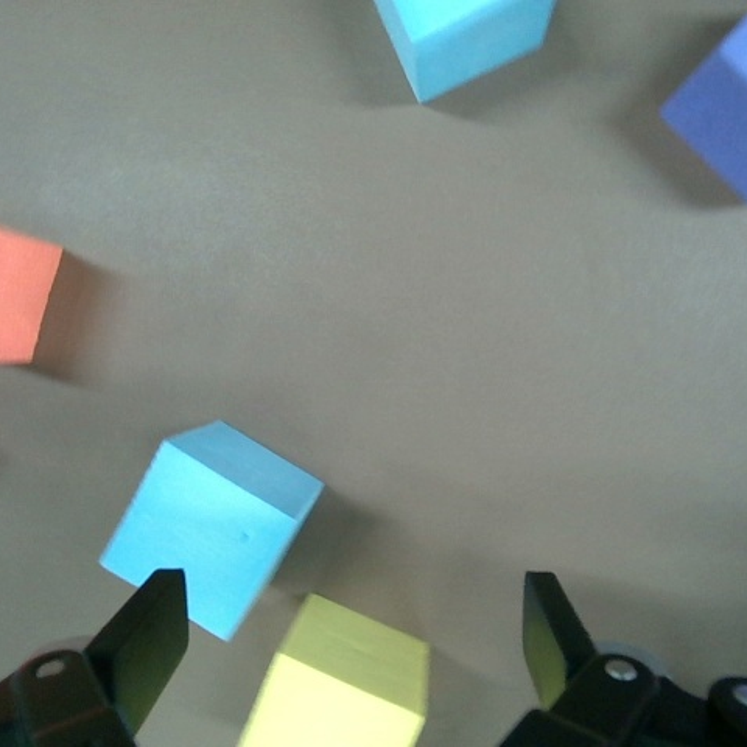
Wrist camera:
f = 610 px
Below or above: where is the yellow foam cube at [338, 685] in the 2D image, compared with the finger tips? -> In the 2D image, the yellow foam cube at [338, 685] is below the finger tips.
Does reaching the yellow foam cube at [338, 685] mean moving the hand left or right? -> Left, as far as I can tell.
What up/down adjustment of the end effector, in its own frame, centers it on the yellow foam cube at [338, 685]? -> It's 65 mm down in the gripper's frame.
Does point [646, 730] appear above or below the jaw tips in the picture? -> In the picture, point [646, 730] is below the jaw tips.
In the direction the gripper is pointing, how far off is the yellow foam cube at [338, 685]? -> 68 mm more.
